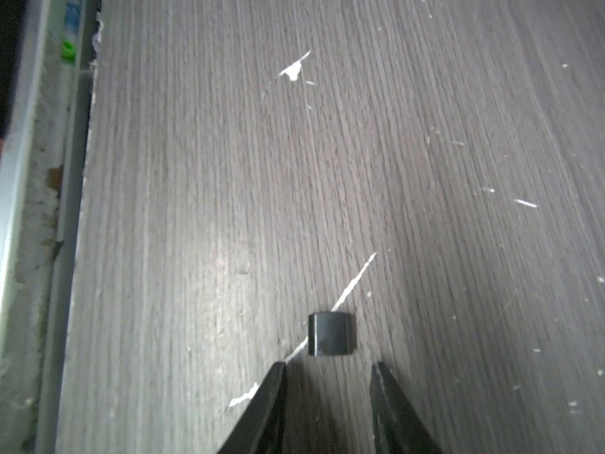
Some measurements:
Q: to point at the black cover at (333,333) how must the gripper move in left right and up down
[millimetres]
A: Left by 1 mm and up by 12 mm
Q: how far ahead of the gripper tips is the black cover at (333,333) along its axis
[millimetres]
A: 7 mm
